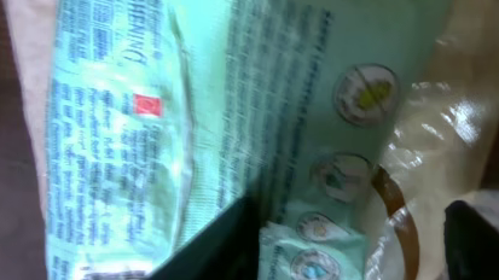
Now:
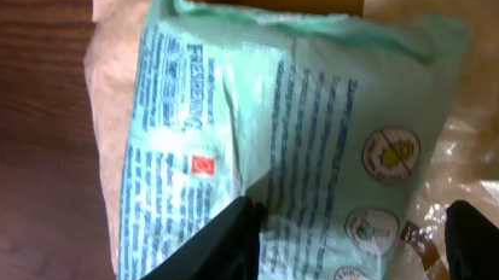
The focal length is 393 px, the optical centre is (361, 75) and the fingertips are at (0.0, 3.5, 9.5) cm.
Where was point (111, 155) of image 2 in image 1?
[36, 88]
